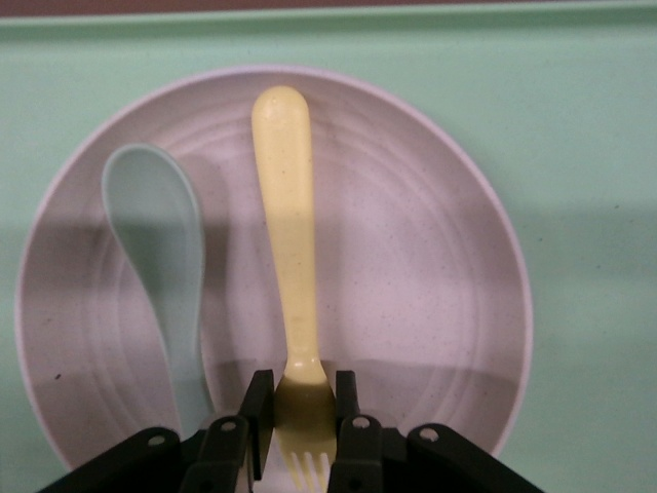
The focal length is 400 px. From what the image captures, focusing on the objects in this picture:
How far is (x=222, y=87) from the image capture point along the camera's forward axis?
146 mm

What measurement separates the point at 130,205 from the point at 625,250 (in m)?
0.201

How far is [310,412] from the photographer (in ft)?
0.496

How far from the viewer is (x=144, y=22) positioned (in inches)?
6.42

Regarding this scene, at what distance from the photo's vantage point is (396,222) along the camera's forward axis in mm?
167

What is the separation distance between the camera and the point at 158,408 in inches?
6.92

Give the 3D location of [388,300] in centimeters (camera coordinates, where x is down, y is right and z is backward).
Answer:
(2.2, 2.4, -16.9)

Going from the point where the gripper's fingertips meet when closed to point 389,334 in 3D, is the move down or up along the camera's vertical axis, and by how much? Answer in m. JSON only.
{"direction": "up", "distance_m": 0.023}

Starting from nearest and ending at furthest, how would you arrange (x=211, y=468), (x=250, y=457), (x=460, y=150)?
(x=211, y=468) < (x=250, y=457) < (x=460, y=150)

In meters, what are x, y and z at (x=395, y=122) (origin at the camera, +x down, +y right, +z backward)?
(-0.047, 0.024, -0.148)

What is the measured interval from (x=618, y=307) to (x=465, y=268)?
0.068 metres

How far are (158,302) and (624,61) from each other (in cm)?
21.1

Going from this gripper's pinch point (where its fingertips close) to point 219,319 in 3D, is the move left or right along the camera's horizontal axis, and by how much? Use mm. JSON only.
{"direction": "left", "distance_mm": 38}

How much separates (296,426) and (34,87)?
0.184 metres

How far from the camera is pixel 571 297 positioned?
167 millimetres

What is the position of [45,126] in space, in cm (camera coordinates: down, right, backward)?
(-5.4, -12.7, -17.5)

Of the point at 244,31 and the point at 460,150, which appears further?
the point at 244,31

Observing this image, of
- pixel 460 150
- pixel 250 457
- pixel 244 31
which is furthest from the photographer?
pixel 244 31

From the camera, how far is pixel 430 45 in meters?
0.163

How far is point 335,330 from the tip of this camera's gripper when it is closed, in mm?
28

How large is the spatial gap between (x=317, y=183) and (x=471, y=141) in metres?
0.066

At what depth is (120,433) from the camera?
17.1 cm

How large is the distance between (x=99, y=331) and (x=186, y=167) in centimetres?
7.9

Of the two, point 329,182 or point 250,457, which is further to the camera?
point 329,182

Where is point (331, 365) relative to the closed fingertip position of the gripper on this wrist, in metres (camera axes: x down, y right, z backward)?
(-0.010, 0.011, -0.007)

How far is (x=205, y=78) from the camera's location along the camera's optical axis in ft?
0.464

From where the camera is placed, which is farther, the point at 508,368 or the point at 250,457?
the point at 508,368
